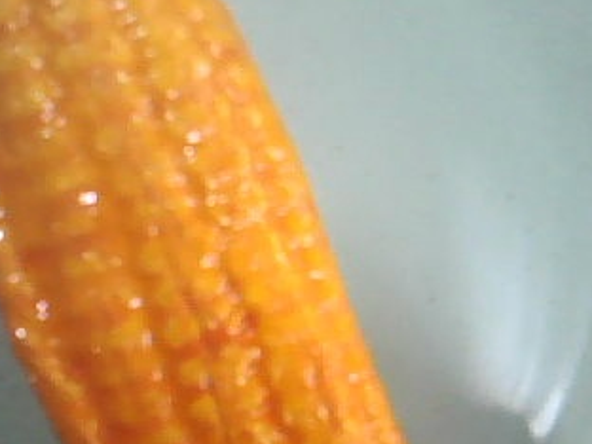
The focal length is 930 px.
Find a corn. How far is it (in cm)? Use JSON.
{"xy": [203, 410], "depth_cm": 10.2}
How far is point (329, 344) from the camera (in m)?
0.105
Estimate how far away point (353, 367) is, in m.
0.106
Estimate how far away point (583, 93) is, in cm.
14.2
